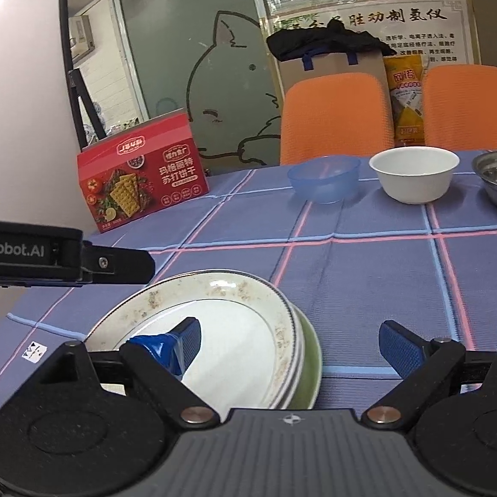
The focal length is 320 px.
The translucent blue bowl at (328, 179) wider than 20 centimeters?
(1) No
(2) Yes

(1) No

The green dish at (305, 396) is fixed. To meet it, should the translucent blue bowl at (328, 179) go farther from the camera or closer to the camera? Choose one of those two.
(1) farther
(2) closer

(2) closer

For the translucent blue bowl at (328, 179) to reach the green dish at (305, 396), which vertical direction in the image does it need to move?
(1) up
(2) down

(2) down

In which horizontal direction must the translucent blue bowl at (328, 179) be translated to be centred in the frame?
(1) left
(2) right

(1) left

